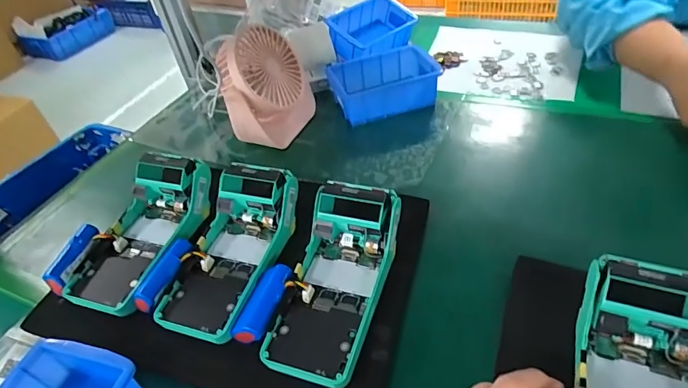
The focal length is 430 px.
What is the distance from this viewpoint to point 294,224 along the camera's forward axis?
1.457 ft

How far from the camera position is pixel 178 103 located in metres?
0.68

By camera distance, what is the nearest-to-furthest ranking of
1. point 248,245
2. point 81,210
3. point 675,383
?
point 675,383 → point 248,245 → point 81,210

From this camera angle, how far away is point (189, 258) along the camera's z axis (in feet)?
1.32

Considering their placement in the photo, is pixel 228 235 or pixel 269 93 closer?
pixel 228 235

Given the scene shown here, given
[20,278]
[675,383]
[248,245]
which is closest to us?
[675,383]

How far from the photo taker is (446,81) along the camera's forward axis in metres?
0.67

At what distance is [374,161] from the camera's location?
531 mm

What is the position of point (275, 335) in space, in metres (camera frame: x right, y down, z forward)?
(-0.056, 0.114, 0.348)

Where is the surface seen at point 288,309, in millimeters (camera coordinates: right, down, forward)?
(-46, 97, 364)

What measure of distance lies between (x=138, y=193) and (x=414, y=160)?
313 millimetres

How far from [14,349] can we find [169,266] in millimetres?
161

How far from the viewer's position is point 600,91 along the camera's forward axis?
612 millimetres

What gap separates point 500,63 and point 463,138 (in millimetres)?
231

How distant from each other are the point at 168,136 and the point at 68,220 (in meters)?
0.16

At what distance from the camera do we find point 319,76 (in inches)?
26.41

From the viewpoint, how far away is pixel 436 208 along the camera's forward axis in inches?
18.51

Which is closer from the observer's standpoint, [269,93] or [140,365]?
[140,365]

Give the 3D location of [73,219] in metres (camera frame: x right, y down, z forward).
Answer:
(-0.328, 0.031, 0.521)

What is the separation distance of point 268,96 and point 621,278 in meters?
0.40

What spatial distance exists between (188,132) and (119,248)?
0.731 feet

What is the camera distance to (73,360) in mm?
357

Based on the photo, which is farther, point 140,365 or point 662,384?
point 140,365
